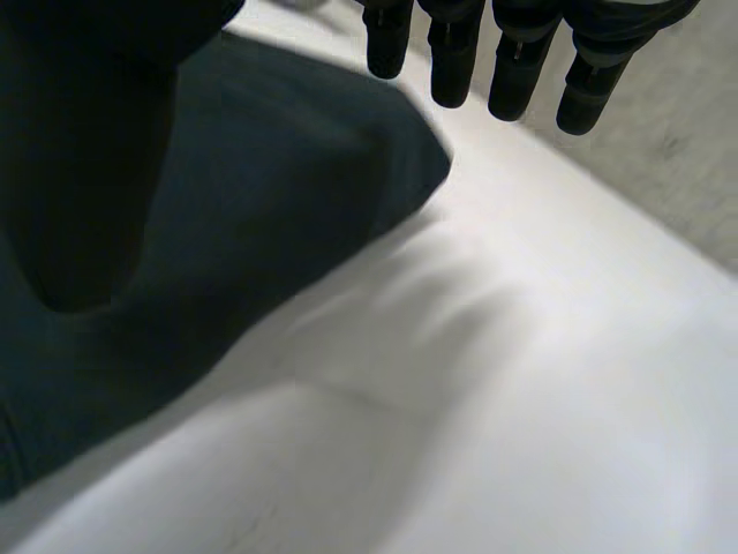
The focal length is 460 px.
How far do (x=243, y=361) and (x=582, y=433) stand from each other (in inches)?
6.06

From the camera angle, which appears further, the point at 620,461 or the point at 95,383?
the point at 620,461

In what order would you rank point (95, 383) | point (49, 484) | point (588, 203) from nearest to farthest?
point (49, 484) < point (95, 383) < point (588, 203)

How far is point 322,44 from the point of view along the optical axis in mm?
500

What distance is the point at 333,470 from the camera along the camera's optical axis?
147 millimetres

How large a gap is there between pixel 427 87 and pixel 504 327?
0.40 meters

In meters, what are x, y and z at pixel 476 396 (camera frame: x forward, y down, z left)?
(0.196, 0.053, -0.048)

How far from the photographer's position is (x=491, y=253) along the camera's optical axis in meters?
0.29

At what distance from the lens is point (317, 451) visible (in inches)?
5.86

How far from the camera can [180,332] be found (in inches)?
6.29

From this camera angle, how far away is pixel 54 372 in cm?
13.3

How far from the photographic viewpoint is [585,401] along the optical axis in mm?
222

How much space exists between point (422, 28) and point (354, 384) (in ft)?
2.09

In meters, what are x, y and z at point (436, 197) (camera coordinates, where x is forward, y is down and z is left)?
(0.323, -0.053, -0.051)

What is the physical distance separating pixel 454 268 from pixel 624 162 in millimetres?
393

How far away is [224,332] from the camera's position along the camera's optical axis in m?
0.17

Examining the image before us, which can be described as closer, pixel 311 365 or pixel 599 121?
pixel 311 365

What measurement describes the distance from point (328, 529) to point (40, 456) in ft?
0.26

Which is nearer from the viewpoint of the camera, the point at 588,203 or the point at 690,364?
the point at 690,364

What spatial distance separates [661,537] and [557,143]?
50.2cm

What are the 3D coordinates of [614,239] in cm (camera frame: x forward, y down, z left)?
(41.6, -3.1, -23.0)

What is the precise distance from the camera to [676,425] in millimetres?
237

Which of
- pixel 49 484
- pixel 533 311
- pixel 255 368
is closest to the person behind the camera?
pixel 49 484
